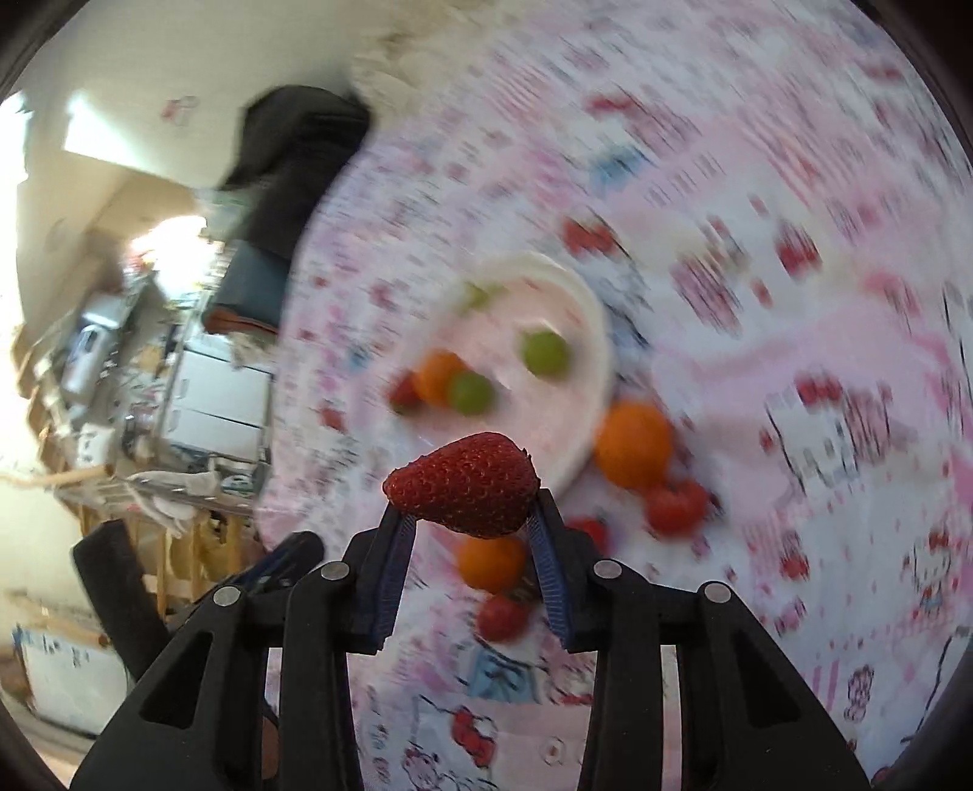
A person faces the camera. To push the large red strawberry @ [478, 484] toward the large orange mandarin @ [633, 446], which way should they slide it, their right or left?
Left
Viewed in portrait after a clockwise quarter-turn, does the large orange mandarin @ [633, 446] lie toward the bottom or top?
Bottom
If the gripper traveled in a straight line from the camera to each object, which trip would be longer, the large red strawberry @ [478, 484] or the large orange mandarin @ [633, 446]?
The large orange mandarin
